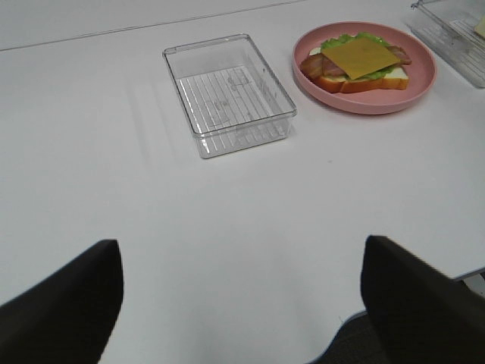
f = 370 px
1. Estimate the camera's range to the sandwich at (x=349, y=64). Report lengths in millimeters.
Depth: 547 millimeters.
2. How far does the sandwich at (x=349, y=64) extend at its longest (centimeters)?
Roughly 17 centimeters at its longest.
